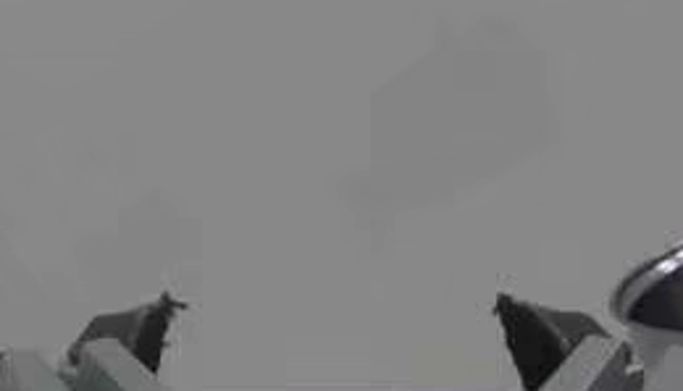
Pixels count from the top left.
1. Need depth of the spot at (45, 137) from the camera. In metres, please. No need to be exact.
About 0.64 m
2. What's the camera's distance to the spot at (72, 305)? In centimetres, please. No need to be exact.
About 66 cm
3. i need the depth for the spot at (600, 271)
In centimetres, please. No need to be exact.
About 71 cm
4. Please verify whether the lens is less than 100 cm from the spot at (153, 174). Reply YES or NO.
YES
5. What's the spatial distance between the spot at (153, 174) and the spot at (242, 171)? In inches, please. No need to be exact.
About 3 in
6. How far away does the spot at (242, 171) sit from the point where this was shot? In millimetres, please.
About 667 mm
